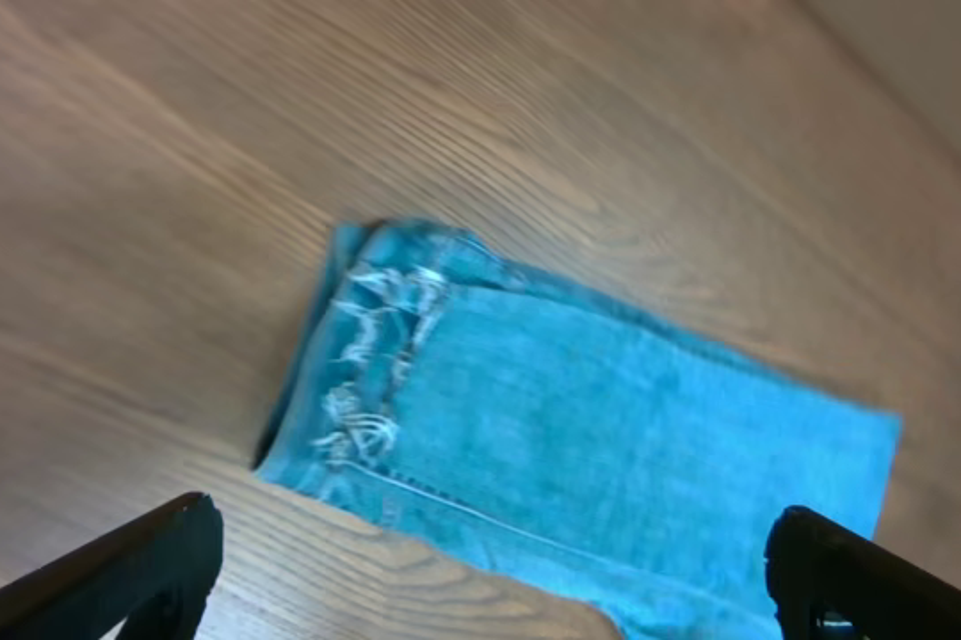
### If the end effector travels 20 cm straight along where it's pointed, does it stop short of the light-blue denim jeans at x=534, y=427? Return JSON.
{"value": true}

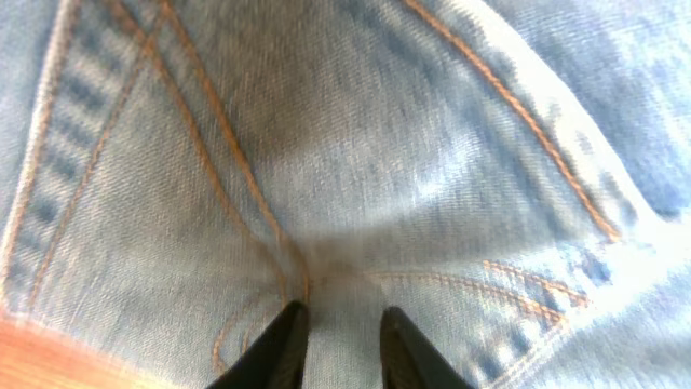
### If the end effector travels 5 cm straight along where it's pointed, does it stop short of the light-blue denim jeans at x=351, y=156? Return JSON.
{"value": false}

